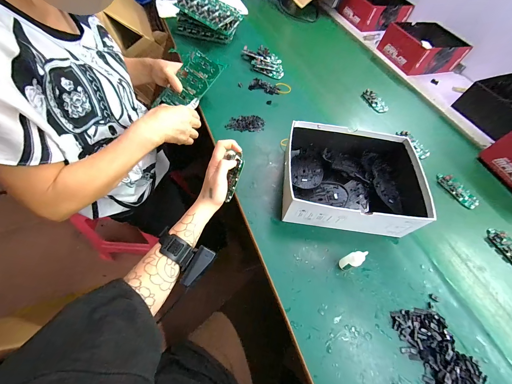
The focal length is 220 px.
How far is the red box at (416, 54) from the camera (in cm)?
80.4
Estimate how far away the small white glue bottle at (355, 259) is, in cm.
36.5
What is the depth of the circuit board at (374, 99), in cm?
66.9
